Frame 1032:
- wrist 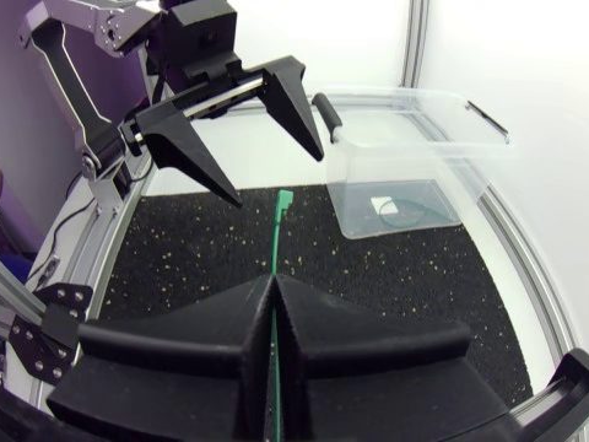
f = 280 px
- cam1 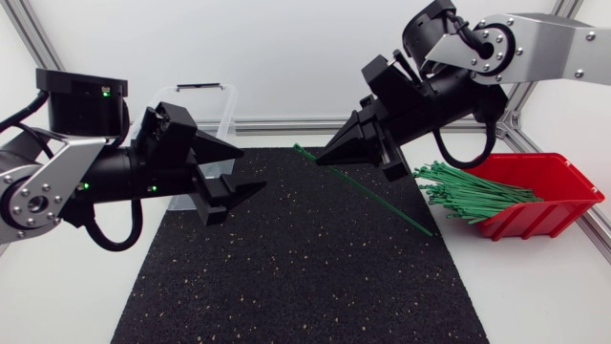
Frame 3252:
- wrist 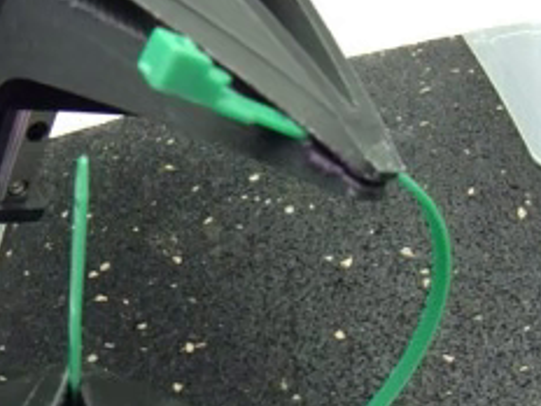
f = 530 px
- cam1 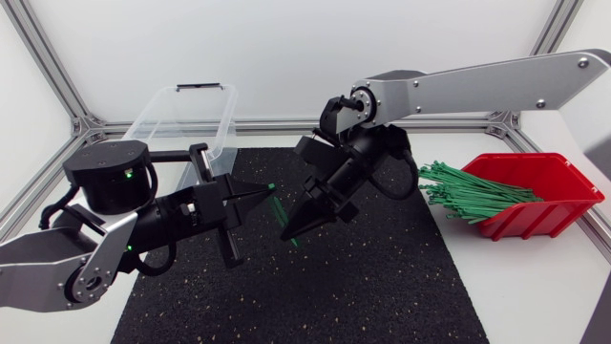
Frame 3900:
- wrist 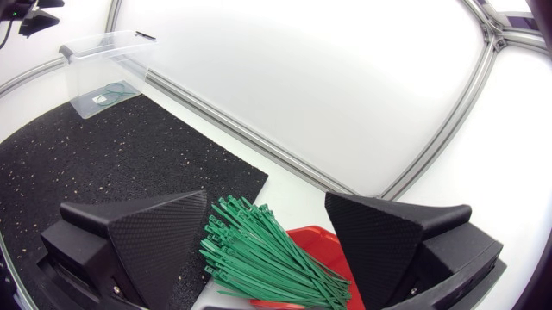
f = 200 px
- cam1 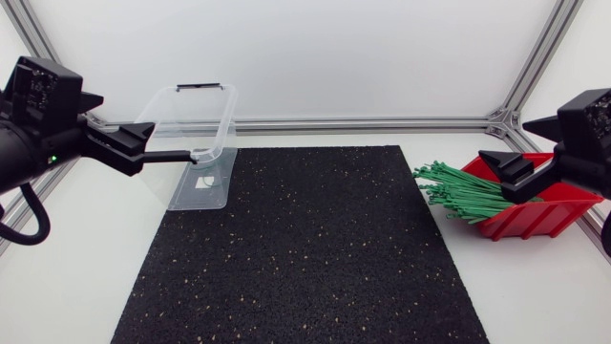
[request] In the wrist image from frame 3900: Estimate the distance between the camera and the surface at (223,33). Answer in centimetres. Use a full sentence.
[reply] Looking through the camera, the surface at (223,33) is about 49.7 cm away.
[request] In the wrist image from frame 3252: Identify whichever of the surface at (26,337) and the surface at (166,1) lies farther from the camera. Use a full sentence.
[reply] Measured from the camera, the farther of the surface at (26,337) and the surface at (166,1) is the surface at (26,337).
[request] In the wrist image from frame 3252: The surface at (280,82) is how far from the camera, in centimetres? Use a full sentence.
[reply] The surface at (280,82) has a depth from the camera of 7.1 cm.
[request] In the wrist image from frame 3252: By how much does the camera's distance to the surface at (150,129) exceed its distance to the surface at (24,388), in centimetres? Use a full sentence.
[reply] Compared with the surface at (24,388), the surface at (150,129) is farther from the lens by 31.2 cm.
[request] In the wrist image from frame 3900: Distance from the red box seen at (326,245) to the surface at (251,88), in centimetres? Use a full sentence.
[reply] The Euclidean distance from the surface at (251,88) to the red box seen at (326,245) measures 45.2 cm.
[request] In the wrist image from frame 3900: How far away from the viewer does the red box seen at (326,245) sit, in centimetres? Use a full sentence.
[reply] The red box seen at (326,245) appears at a camera distance of 29.4 cm.
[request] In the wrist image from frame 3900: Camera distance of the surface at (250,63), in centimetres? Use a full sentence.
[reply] The distance between the lens and the surface at (250,63) is 51.9 cm.
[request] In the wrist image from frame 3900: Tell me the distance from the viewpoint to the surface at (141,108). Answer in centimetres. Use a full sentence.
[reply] The surface at (141,108) appears at a camera distance of 47.4 cm.
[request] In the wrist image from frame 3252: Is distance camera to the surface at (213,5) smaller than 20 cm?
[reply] yes
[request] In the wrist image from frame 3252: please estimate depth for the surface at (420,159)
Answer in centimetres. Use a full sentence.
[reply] The distance from the camera to the surface at (420,159) is 29.9 cm.
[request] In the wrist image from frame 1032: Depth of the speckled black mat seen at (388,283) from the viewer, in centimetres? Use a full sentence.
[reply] The depth of the speckled black mat seen at (388,283) is 36.1 cm.
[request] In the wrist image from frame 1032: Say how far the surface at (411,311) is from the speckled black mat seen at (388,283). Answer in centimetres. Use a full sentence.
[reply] The direct distance between the surface at (411,311) and the speckled black mat seen at (388,283) works out to 5.2 cm.
